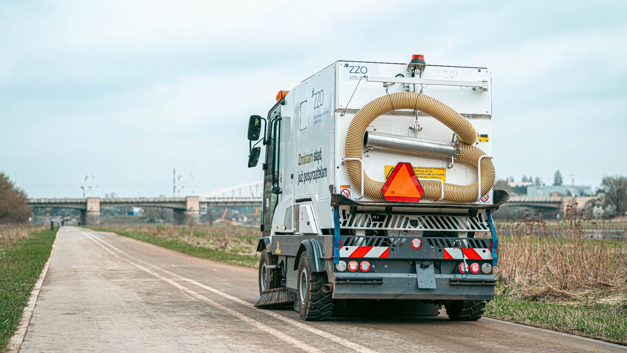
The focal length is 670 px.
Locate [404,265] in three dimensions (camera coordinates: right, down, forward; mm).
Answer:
(1230, 1200, 9031)

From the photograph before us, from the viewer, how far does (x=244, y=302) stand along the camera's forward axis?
12531 mm

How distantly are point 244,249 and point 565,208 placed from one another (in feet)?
77.8

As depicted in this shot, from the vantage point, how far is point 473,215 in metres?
9.41

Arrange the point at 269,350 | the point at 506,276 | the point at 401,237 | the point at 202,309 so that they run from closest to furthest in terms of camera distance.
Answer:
the point at 269,350, the point at 401,237, the point at 202,309, the point at 506,276

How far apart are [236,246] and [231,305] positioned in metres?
26.8

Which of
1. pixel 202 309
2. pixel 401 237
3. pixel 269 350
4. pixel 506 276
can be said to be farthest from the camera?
pixel 506 276

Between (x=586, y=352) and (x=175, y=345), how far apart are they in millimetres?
4434

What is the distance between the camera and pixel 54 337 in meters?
8.20

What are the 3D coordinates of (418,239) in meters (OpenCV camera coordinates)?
(1.41, 0.85, 9.04)

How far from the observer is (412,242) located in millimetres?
9023

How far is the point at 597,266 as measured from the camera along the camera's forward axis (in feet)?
40.3

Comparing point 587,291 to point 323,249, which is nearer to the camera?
point 323,249

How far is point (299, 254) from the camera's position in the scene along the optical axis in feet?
33.7

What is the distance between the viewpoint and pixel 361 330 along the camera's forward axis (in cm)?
873

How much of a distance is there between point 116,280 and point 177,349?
1154cm

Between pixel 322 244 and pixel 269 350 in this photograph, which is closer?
pixel 269 350

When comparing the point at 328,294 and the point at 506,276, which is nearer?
the point at 328,294

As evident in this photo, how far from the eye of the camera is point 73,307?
11.6 meters

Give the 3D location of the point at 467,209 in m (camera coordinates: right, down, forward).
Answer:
(2.15, 0.47, 9.36)

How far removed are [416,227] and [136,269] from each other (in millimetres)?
15498

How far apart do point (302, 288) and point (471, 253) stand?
2507 millimetres

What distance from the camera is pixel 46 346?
7.50m
